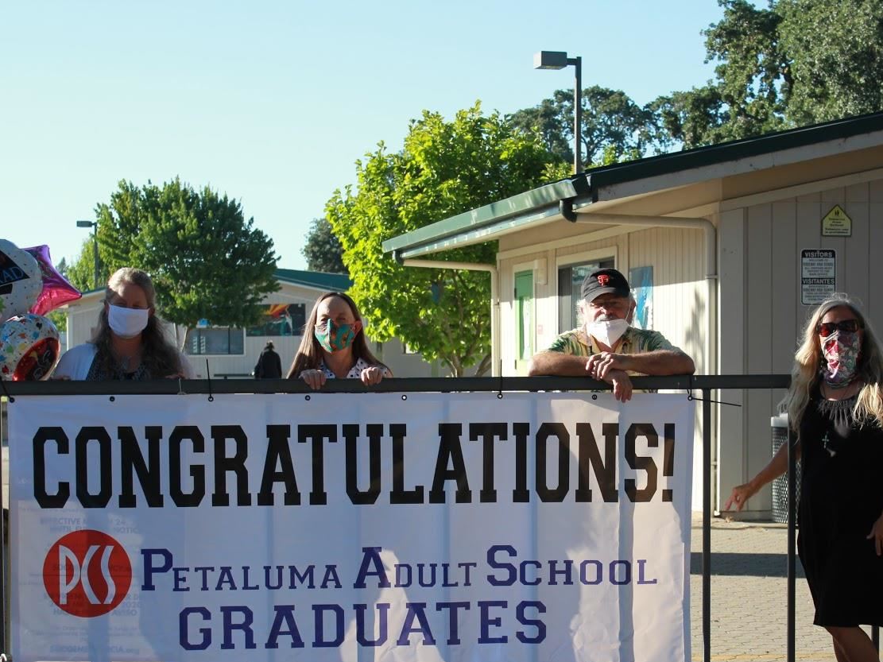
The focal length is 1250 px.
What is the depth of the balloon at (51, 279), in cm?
589.1
